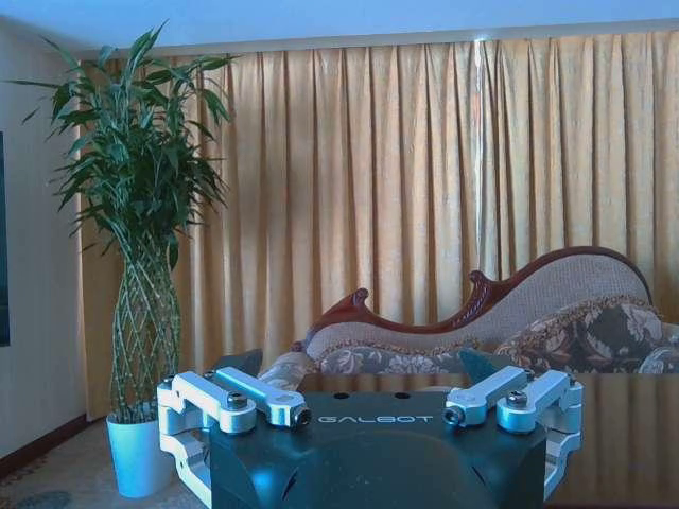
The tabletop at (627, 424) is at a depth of 59.6 cm.
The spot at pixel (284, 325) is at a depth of 264.7 cm.
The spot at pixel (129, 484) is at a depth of 186.0 cm.
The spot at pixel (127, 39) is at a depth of 227.3 cm.
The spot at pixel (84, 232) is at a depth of 265.7 cm.
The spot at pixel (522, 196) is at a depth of 254.8 cm.
